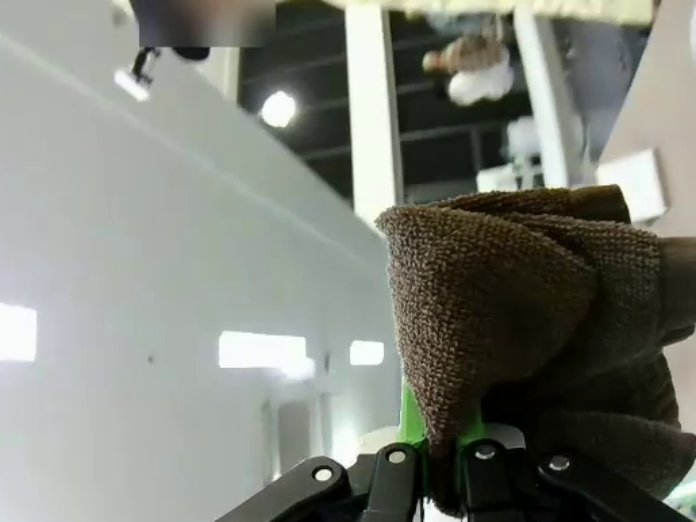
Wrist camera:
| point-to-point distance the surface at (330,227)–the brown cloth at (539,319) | 4.29 m |
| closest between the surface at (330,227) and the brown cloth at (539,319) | The brown cloth at (539,319) |
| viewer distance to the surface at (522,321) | 0.11 m |
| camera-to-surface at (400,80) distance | 7.19 m |
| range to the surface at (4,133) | 1.44 m |
